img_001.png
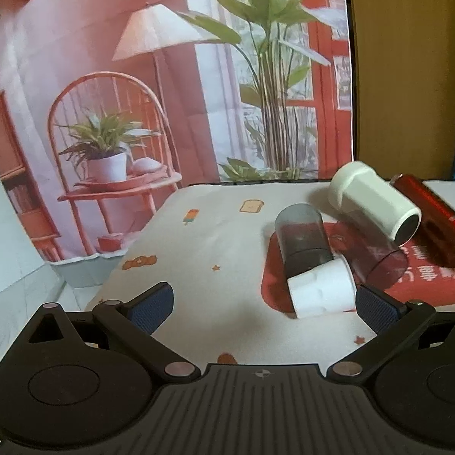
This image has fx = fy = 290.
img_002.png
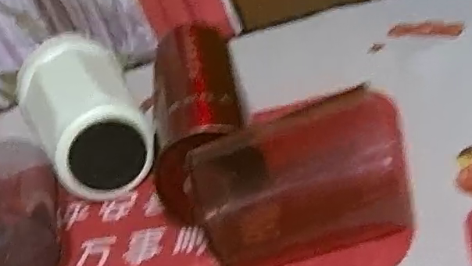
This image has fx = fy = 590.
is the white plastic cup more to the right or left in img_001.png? right
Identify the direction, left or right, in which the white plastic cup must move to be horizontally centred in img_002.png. right
